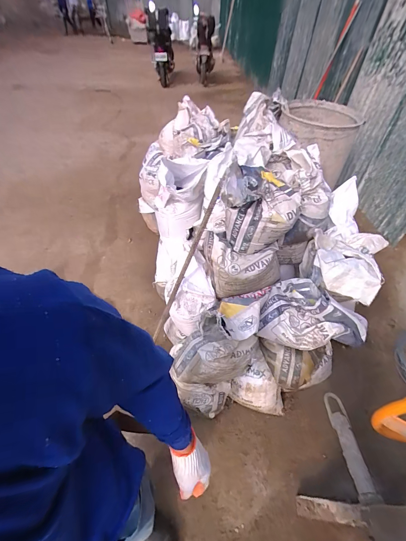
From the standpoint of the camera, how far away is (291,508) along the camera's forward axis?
1089 mm

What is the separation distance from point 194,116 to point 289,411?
203.5 cm

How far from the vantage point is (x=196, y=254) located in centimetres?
130.0

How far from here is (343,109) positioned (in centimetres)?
192.7

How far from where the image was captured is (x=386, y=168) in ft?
7.49

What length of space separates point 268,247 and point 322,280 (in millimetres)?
324

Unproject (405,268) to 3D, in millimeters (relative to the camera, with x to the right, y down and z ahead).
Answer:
(1625, -19, 2056)

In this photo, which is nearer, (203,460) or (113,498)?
(113,498)

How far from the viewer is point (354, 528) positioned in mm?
1018

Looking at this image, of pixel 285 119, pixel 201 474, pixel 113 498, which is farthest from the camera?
pixel 285 119

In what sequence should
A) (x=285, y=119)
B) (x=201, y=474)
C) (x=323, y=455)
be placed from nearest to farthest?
(x=201, y=474) < (x=323, y=455) < (x=285, y=119)

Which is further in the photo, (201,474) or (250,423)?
(250,423)

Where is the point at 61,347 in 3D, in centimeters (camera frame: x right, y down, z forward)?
(-7.0, 3.8, 12.6)

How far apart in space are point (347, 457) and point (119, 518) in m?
1.04

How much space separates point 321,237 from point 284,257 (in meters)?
0.21

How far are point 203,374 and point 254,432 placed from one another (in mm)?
457

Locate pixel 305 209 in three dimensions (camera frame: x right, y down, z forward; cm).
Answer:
(48.2, -28.7, 121.1)

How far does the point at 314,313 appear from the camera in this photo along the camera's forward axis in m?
1.07

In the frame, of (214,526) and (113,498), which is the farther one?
(214,526)

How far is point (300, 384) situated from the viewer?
1181 millimetres

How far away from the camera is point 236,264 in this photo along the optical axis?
110.7 centimetres

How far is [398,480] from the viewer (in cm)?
112.8

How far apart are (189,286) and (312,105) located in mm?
1885
